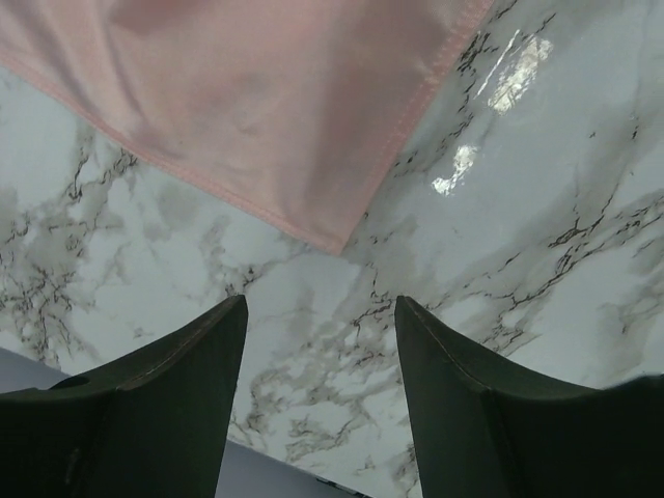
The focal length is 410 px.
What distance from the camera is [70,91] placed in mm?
182

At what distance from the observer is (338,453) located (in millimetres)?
316

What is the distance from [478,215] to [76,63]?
7.44 inches

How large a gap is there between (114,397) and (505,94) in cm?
15.8

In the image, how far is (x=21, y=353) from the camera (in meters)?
0.310

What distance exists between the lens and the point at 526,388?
6.6 centimetres

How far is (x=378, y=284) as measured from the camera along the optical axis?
0.215 meters

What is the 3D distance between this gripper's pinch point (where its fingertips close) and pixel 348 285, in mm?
71

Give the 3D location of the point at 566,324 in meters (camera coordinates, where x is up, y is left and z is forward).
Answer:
(-0.036, -0.121, 0.209)

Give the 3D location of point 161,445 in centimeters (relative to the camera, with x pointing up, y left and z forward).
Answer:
(-3.7, 3.3, 7.7)

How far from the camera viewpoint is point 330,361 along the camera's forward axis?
0.256m

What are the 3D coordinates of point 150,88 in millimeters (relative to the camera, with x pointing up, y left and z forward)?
(72, 80, 175)

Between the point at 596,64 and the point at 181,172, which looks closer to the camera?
the point at 596,64

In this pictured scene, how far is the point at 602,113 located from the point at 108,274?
26.4cm

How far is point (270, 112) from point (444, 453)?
14.4cm

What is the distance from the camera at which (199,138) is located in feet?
0.605

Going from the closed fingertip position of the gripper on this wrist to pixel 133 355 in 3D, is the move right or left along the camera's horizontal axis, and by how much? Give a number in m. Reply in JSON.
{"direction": "left", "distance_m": 0.039}

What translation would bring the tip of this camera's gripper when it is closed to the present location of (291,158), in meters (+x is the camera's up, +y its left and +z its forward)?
(0.062, 0.013, 0.033)

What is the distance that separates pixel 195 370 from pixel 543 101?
152mm

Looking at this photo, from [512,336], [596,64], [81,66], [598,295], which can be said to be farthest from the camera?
[512,336]

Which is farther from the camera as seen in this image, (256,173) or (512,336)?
(512,336)

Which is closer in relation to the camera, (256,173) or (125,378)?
(125,378)

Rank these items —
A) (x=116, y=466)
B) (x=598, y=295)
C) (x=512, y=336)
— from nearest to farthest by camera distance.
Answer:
(x=116, y=466)
(x=598, y=295)
(x=512, y=336)

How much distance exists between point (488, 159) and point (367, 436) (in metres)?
0.218

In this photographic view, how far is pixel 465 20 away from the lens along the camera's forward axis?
0.142 metres

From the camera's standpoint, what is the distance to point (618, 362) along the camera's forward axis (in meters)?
0.218

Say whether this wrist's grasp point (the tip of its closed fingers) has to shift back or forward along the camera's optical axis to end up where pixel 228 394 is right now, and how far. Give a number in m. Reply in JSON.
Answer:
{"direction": "back", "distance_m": 0.027}
